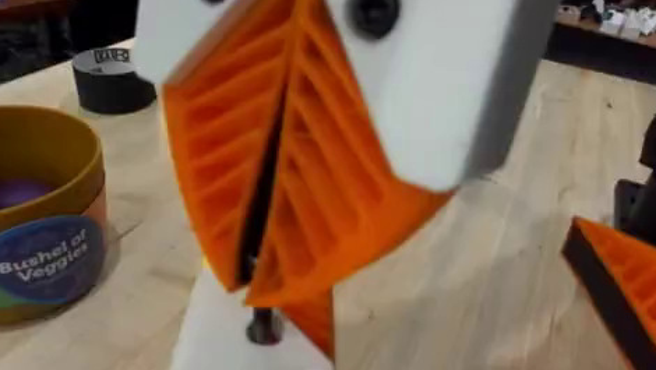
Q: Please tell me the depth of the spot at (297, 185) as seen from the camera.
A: Close to 0.136 m.
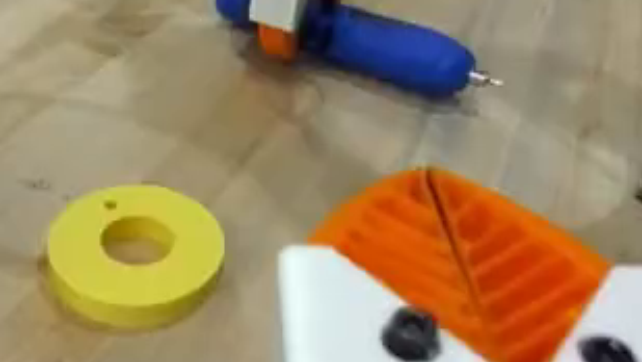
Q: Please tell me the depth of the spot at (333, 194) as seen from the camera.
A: Close to 0.460 m.
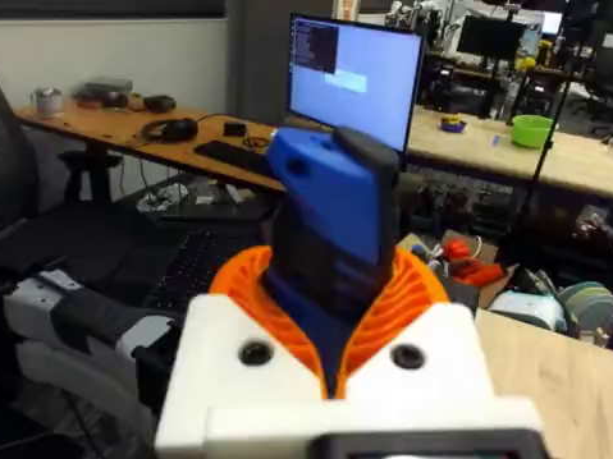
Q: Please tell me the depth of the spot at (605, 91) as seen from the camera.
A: Close to 5.749 m.
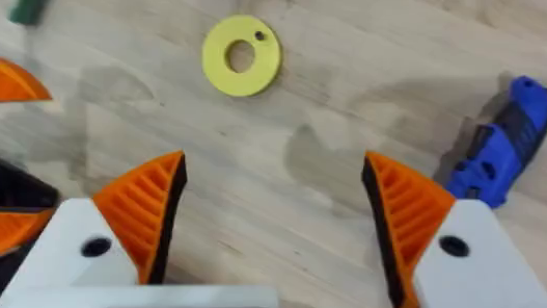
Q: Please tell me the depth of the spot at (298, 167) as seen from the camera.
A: Close to 0.445 m.
